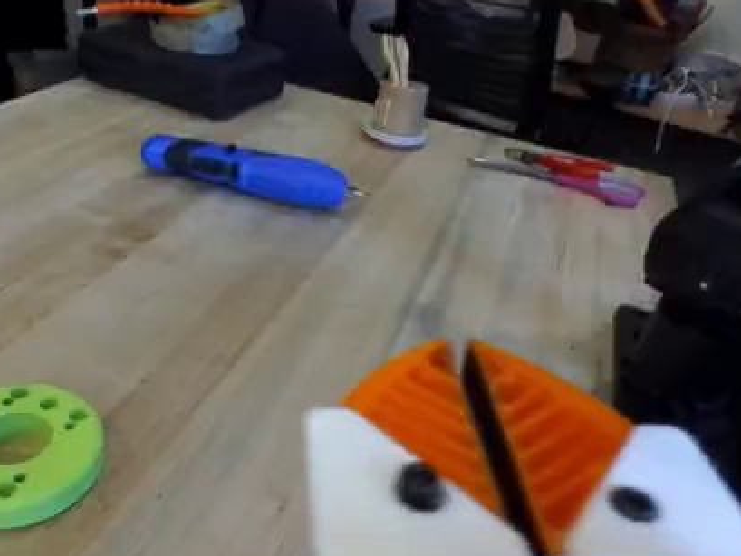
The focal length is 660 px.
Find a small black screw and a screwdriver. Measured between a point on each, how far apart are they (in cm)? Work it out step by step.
Small black screw: at (419, 484), depth ≈ 10.9 cm
Screwdriver: at (294, 182), depth ≈ 61.6 cm
Difference across the image ≈ 16.3 cm
Depth difference = 61.6 - 10.9 = 50.7 cm
Total distance = sqrt(difference across the image^2 + depth difference^2) = sqrt(16.3^2 + 50.7^2) = 53.3 cm
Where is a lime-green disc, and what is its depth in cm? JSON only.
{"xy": [13, 448], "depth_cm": 35.4}
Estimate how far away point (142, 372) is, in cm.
42.4
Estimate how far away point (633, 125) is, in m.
1.799
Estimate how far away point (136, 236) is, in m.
0.562
